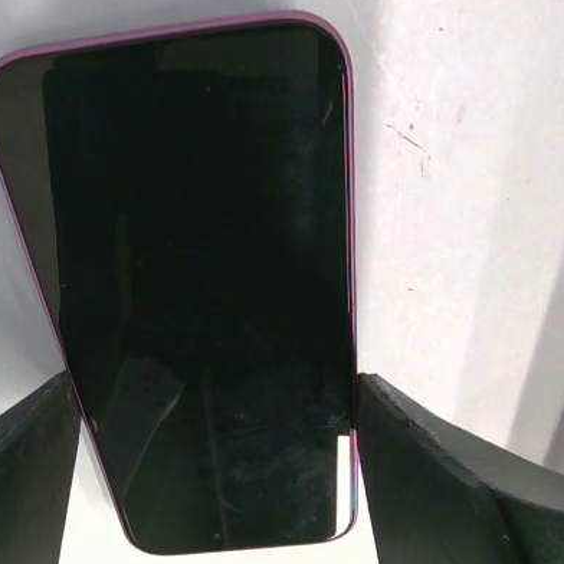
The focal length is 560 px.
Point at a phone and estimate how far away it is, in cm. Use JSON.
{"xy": [174, 160], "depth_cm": 11.2}
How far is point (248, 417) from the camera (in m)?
0.142
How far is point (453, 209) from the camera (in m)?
0.148
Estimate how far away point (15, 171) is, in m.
0.111
